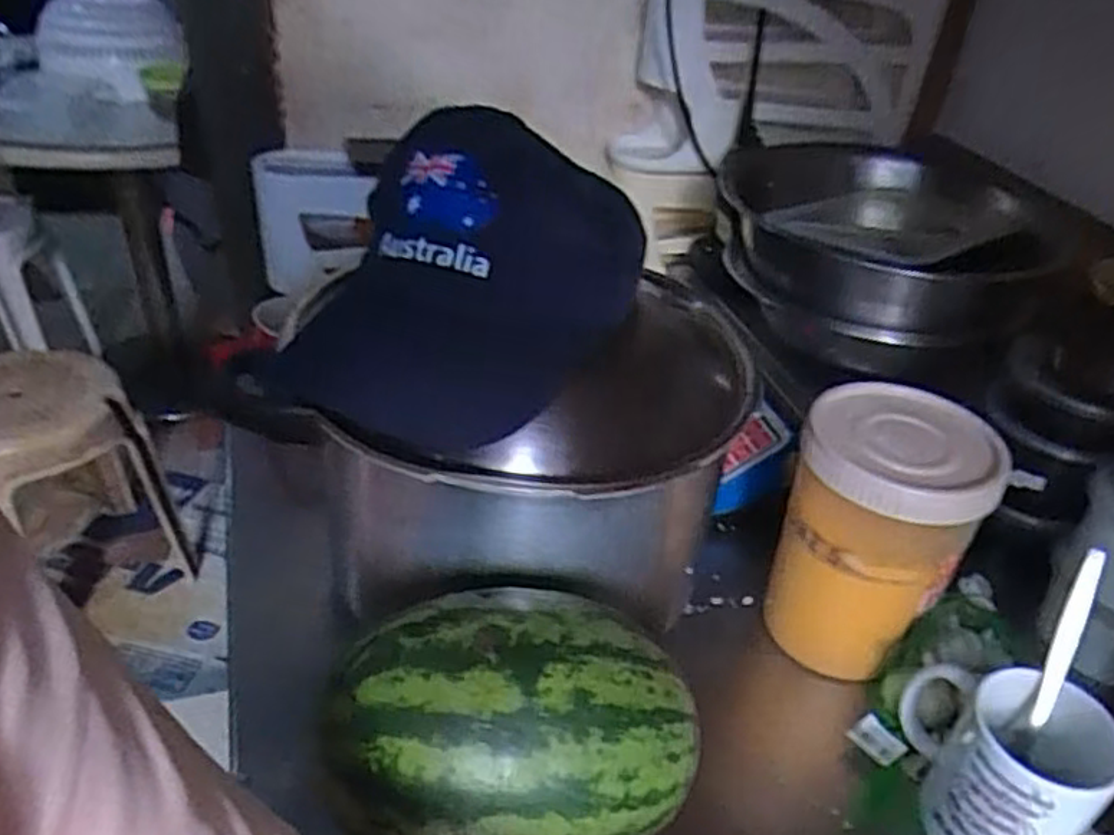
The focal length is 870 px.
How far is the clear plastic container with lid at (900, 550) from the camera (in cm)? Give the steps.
Opposite edges: (922, 389), (848, 681)
True span ≈ 19.9 cm
Span in pixels = √((922 − 848)² + (681 − 389)²) = 301 px
Depth = focal length × true span ÷ span in pixels = 870 × 19.9 ÷ 301 = 57.5 cm
